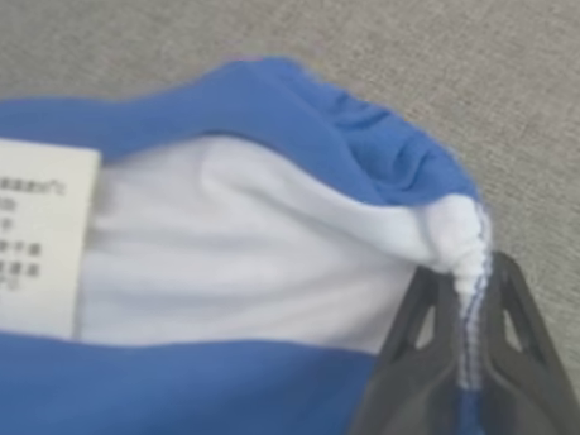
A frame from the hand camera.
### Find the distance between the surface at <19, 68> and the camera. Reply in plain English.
The camera is 0.173 m from the surface at <19, 68>.

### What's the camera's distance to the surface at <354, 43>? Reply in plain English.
Its depth is about 0.158 m.

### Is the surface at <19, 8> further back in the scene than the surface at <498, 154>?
Yes

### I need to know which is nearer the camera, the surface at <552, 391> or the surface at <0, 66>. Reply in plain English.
Going with the surface at <552, 391>.

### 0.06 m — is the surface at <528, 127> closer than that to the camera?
No

